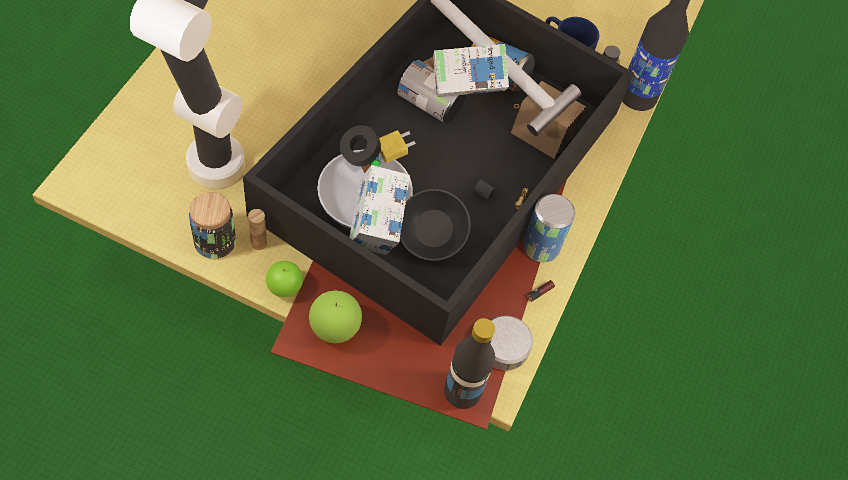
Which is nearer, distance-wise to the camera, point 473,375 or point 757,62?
point 473,375

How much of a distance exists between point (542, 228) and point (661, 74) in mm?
416

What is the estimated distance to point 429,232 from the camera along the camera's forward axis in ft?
5.581

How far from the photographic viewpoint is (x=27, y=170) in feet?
8.231

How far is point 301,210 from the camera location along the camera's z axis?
1587 mm

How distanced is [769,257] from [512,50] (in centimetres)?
111.7

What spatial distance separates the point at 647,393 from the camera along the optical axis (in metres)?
2.366

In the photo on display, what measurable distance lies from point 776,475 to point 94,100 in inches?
75.85

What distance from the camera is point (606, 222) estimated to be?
8.525 ft

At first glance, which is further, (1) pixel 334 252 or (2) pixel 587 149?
(2) pixel 587 149

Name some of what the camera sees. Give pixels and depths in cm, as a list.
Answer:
- can (548, 227): 162.2 cm
- box (470, 70): 172.1 cm

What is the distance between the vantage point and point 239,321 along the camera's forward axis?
92.82 inches

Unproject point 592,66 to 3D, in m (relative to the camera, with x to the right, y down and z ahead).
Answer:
(0.307, -0.316, 1.830)

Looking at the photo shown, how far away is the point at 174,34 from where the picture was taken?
1345 millimetres

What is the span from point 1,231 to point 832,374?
2035mm

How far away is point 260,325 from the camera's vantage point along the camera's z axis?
2.358 metres

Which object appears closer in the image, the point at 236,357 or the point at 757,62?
the point at 236,357

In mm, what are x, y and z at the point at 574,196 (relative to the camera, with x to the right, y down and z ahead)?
(269, -78, 1801)
